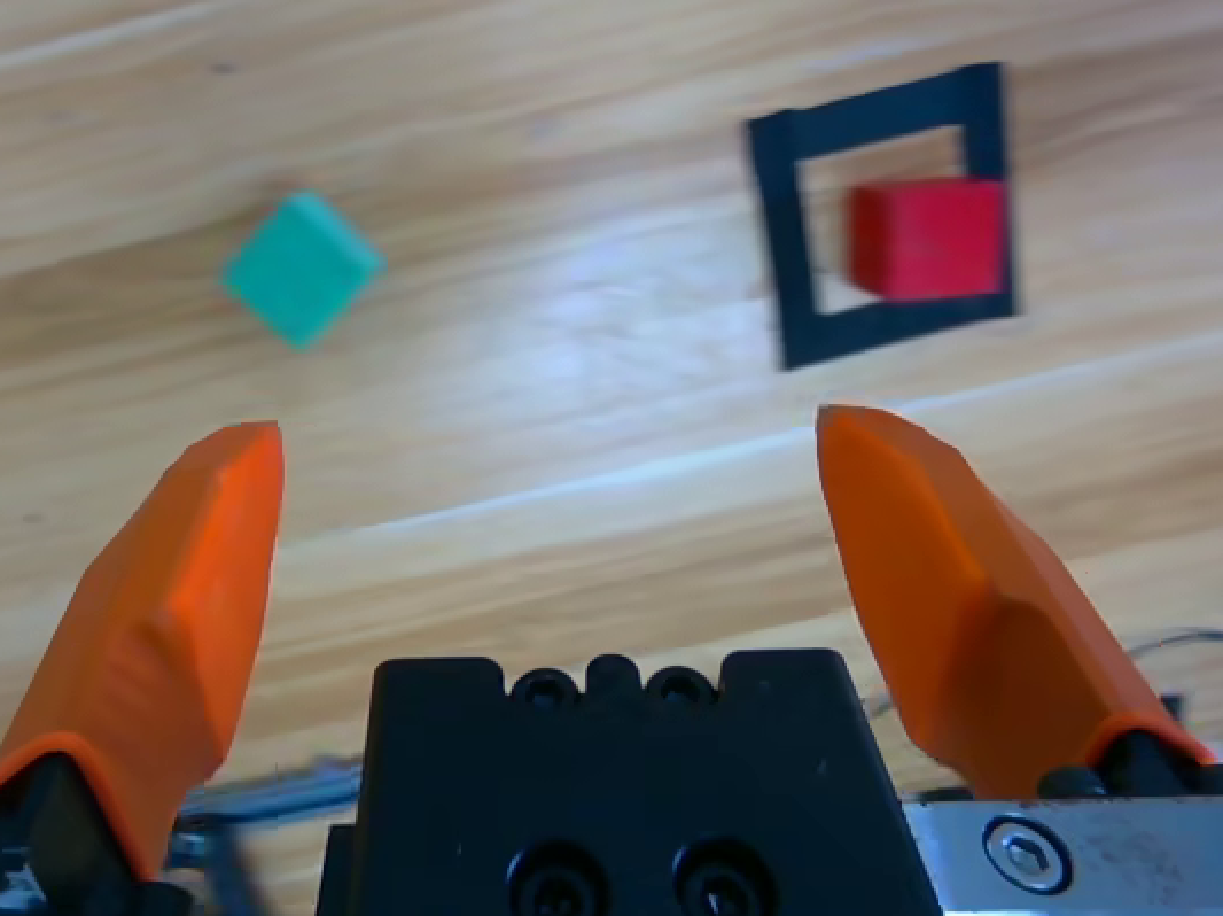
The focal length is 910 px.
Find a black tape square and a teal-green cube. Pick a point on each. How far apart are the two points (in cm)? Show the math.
Black tape square: at (776, 233), depth ~ 35.9 cm
Teal-green cube: at (299, 265), depth ~ 31.9 cm
Offset in the image plane ~ 18.2 cm
Depth offset = 35.9 - 31.9 = 4.0 cm
Straight-line distance = sqrt(offset in the image plane**2 + depth offset**2) = sqrt(18.2**2 + 4.0**2) = 18.6 cm
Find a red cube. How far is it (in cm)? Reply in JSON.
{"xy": [930, 237], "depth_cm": 32.1}
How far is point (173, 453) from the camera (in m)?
0.380
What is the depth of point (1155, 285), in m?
0.367
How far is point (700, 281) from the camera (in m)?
0.364
